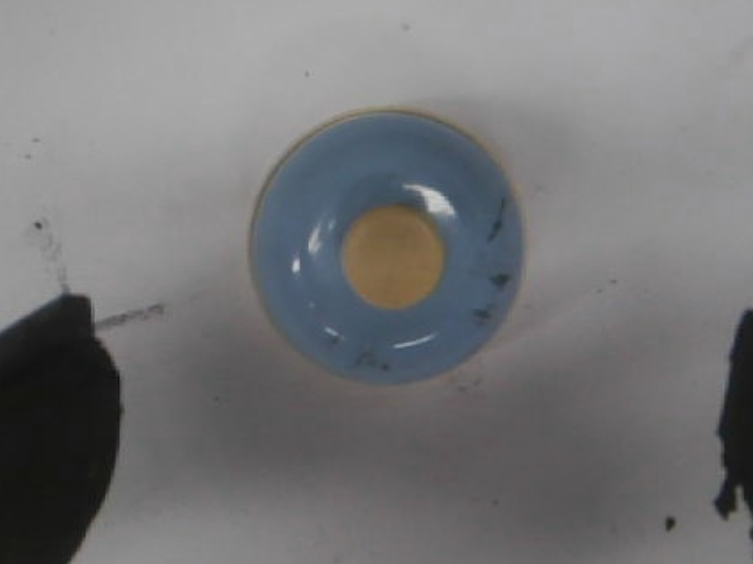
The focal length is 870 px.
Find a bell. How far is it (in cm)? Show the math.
Pixel: (391, 245)
Edges: (250, 246), (523, 246)
Size in the image = 523 - 250 = 273 px
Real size ≈ 5.6 cm
Distance from the camera = focal length * real size / size in the image = 870 * 5.6 / 273 = 17.8 cm
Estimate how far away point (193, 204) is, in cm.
20.4
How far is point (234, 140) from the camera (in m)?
0.20
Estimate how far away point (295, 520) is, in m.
0.20
